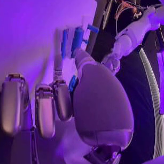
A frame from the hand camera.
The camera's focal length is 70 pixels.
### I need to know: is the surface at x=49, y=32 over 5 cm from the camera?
yes

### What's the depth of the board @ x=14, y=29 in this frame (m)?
roughly 0.041 m

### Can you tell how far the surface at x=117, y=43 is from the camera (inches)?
roughly 13.8 in

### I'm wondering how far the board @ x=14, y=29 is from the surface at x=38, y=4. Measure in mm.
roughly 37 mm

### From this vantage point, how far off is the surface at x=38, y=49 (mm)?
roughly 87 mm

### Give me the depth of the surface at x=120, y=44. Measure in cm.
roughly 34.4 cm

